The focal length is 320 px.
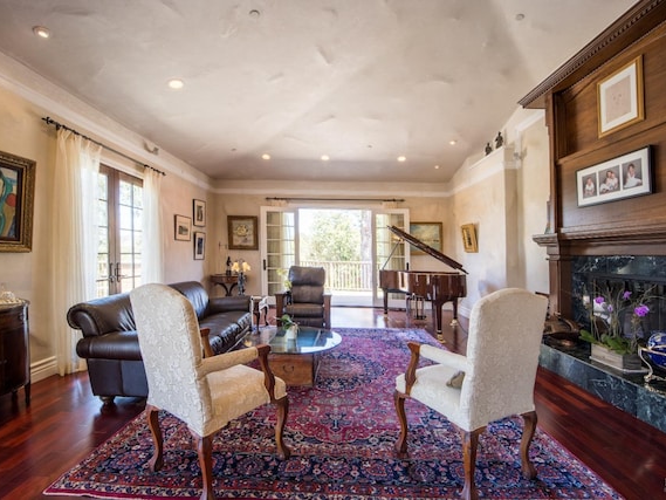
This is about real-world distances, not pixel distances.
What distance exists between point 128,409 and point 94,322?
76 centimetres

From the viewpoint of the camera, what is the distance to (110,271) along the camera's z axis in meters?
4.03

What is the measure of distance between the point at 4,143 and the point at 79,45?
1081mm

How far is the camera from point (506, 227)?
505 cm

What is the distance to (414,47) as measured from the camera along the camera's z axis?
137 inches

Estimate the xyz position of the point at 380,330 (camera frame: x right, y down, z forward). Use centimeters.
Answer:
(74, 124, 490)

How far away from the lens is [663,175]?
8.23ft

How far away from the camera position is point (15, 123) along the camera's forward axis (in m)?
2.85

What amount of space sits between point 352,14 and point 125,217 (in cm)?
377

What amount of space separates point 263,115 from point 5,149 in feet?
9.29

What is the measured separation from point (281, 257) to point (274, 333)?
361 cm

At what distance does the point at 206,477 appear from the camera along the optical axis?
1517 mm

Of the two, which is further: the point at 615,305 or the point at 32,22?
the point at 615,305

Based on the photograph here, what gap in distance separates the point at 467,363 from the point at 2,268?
3.75 metres

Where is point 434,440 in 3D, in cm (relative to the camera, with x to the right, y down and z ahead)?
(67, 126, 211)

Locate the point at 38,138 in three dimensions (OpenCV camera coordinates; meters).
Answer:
(-2.85, -1.07, 3.06)

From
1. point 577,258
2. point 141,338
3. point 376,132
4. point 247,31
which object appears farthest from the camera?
point 376,132

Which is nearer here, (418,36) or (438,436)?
(438,436)

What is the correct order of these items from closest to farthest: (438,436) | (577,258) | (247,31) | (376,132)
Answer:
(438,436)
(247,31)
(577,258)
(376,132)

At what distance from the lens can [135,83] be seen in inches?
136

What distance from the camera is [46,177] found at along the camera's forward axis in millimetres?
3151

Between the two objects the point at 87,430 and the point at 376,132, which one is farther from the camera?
the point at 376,132

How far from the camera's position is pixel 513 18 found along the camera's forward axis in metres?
3.18
